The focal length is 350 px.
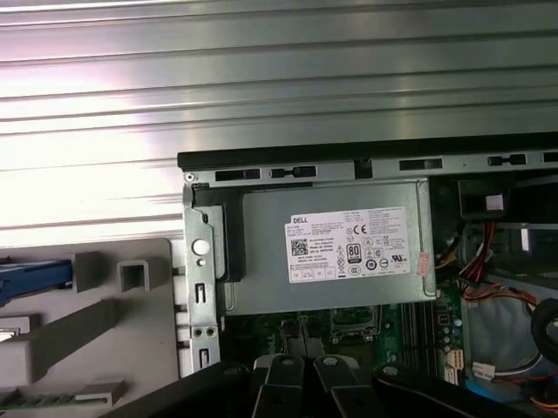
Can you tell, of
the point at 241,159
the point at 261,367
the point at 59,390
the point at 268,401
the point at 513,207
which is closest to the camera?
the point at 268,401

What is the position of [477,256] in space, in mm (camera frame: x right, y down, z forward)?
(188, 41, 324)

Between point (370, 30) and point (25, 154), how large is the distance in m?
0.41

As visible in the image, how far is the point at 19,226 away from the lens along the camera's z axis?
0.37 metres

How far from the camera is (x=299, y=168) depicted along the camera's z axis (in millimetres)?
209

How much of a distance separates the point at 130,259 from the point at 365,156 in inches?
10.89

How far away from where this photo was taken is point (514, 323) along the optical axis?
0.37 m

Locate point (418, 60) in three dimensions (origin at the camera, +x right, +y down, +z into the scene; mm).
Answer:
(158, -172, 385)

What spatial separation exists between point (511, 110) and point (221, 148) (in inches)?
12.96

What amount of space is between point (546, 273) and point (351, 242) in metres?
0.25

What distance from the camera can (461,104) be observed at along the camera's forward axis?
1.261 feet

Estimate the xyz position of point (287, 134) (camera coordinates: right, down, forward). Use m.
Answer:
(0.009, -0.086, 0.379)

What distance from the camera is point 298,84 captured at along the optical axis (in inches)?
15.00

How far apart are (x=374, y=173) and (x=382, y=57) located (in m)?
0.24

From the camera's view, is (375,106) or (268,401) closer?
(268,401)

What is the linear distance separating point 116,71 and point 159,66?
4.8 centimetres

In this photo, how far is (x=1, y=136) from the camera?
37.3cm

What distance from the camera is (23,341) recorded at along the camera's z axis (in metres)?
0.23

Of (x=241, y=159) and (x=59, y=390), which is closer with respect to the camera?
(x=241, y=159)

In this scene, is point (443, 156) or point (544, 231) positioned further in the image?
point (544, 231)

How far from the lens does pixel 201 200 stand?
205 millimetres

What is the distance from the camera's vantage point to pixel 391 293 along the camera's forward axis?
0.22m

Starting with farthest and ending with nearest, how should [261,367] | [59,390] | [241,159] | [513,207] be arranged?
1. [59,390]
2. [513,207]
3. [241,159]
4. [261,367]
